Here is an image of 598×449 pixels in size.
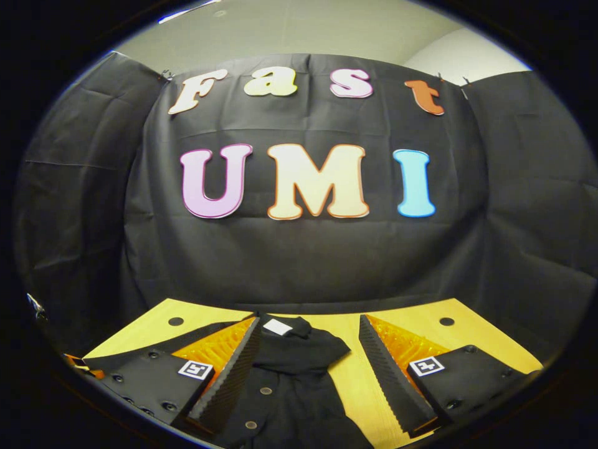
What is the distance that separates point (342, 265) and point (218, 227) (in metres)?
0.483

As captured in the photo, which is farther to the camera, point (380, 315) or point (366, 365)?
point (380, 315)

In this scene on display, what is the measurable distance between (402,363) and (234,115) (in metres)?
0.973

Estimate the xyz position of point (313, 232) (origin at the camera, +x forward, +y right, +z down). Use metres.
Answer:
(0.714, 0.051, 0.032)

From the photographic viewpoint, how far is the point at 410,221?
70.5 centimetres

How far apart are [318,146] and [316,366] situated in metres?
0.774

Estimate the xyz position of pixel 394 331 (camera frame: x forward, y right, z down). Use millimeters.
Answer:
(101, 60, 73)

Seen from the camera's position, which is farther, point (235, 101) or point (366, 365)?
point (235, 101)

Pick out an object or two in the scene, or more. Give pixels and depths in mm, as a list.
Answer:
- white label [277, 327]: 488 mm
- booth wall [309, 262]: 717 mm

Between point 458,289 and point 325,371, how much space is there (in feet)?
2.622

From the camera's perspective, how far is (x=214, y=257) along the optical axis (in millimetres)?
727

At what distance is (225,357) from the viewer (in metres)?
0.081

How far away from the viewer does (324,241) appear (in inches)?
28.10

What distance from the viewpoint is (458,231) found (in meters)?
0.694

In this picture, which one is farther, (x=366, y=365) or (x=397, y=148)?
(x=397, y=148)

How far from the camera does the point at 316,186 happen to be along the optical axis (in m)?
0.712

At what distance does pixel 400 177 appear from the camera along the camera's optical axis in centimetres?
71.5

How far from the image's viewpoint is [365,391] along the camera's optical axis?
0.806ft
